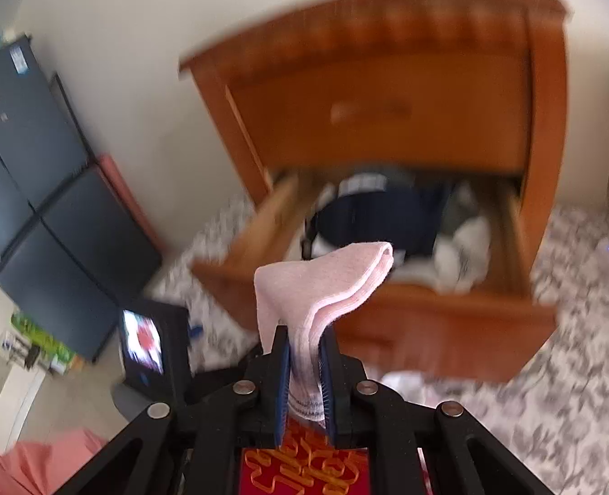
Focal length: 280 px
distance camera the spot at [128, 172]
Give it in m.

1.327

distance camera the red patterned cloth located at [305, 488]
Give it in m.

0.195

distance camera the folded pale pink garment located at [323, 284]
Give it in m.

0.140

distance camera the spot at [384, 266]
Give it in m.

0.148

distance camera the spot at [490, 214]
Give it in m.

0.355

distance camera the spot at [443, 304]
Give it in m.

0.187

